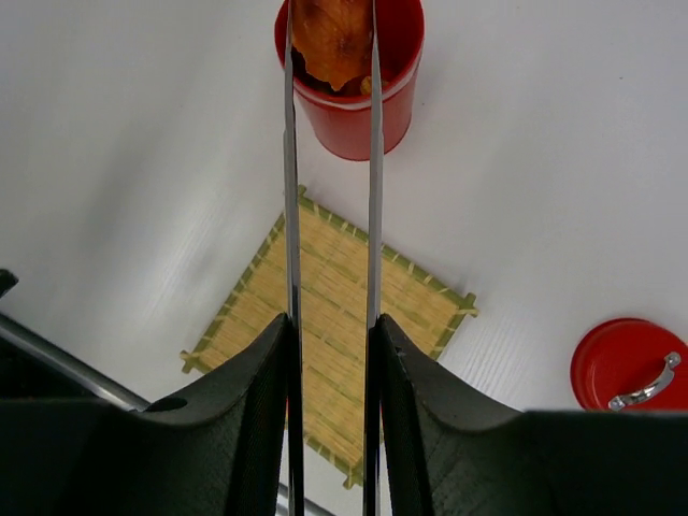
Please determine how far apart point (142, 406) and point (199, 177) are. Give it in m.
That's roughly 0.256 m.
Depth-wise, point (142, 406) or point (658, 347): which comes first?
Closer: point (658, 347)
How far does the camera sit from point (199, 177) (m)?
I'd say 0.457 m.
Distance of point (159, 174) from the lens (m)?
Maybe 0.462 m.
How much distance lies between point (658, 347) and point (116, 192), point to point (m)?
approx 0.572 m
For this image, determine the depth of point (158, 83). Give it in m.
0.467 m from the camera.
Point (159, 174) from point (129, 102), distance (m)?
Close to 0.092 m.
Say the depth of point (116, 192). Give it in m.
Looks like 0.466 m.
